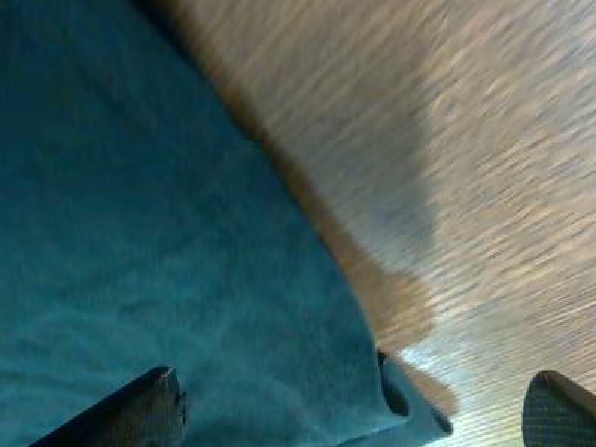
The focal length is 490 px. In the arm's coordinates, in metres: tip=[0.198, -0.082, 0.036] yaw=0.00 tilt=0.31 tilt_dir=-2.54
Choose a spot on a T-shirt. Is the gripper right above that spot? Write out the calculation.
T-shirt: pixel (60, 248)
Where the gripper would land: (398, 248)
Error right in the image ≈ -0.123 m
Error up in the image ≈ -0.025 m
Image right, in the arm's axes = (cos(yaw), sin(yaw)) = (cos(0.00), sin(0.00)) = (1.000, 0.000)
Image up, in the arm's axes = (-sin(yaw), cos(yaw)) = (0.000, 1.000)
Move = error right · image right + error up · image up = -0.123 · (1.000, 0.000) + (-0.025) · (0.000, 1.000) = (-0.123, -0.025) m
Goal = tip + move = (0.198, -0.082) + (-0.123, -0.025) = (0.075, -0.107) m
Distance to move = √((-0.123)² + (-0.025)²) = 0.126 m
Lined up (within 0.02 m)? 0.126 ≥ 0.02, so no
